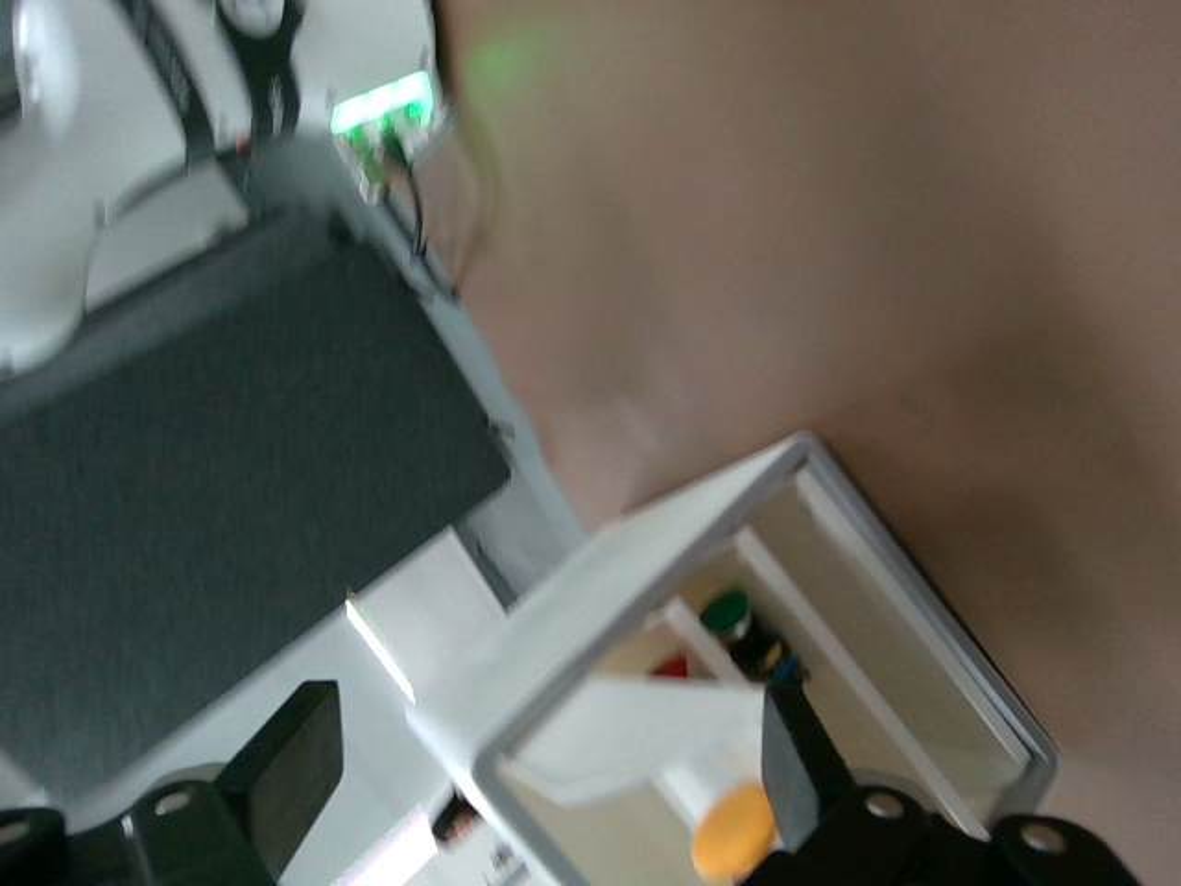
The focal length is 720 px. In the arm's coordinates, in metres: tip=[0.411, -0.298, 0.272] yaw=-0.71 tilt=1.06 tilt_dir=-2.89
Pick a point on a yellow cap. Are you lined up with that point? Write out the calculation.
Yellow cap: pixel (735, 835)
Spot straight below the gripper: (1058, 222)
Offset right in the image ≈ 0.043 m (as if seen from straight overhead; perspective puts the point's pixel left of the landing spot)
Offset up in the image ≈ -0.128 m
Image right, in the arm's axes = (cos(yaw), sin(yaw)) = (cos(-0.71), sin(-0.71)) = (0.758, -0.652)
Image up, in the arm's axes = (-sin(yaw), cos(yaw)) = (0.652, 0.758)
Move = offset right × image right + offset up × image up = 0.043 × (0.758, -0.652) + (-0.128) × (0.652, 0.758) = (-0.051, -0.125) m
New position = tip + move = (0.411, -0.298) + (-0.051, -0.125) = (0.360, -0.423) m
Distance to move = √((-0.051)² + (-0.125)²) = 0.135 m
Lined up (within 0.02 m)? 0.135 ≥ 0.02, so no
